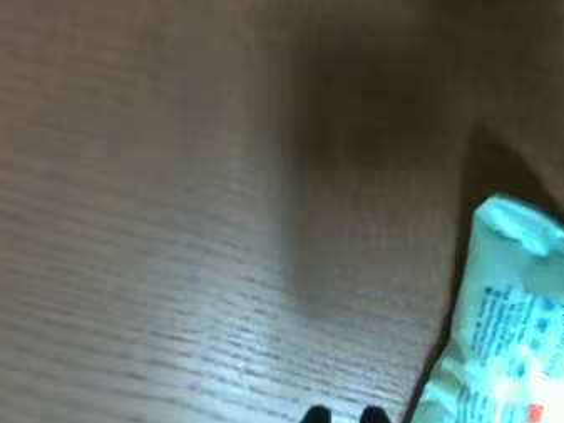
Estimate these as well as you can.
please estimate depth for point 543,184
In centimetres, please. A rough figure will do. Answer: Roughly 14 centimetres
How long would a straight line from point 119,102 to point 303,102 be, in centimetres? A rough figure will do. Answer: Roughly 5 centimetres
So how far away from us is point 303,102 in this picture, in centimetres? A rough figure will do. Answer: Roughly 15 centimetres
Can you tell how far point 333,191 is from the camera, in centimetres? A rough figure will do. Answer: Roughly 15 centimetres
what's the real distance point 543,184 to point 126,256
In centimetres, please. A rough figure will do. Answer: Roughly 12 centimetres
Next, the distance between point 333,191 and point 496,104. In centimetres, please. A rough figure will do. Answer: Roughly 5 centimetres
